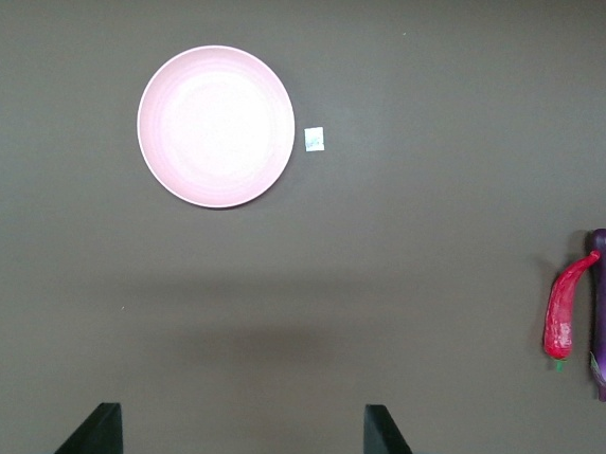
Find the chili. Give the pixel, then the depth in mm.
column 564, row 318, 561 millimetres

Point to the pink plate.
column 216, row 124

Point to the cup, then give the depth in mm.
no cup in this image

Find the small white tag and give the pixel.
column 315, row 140

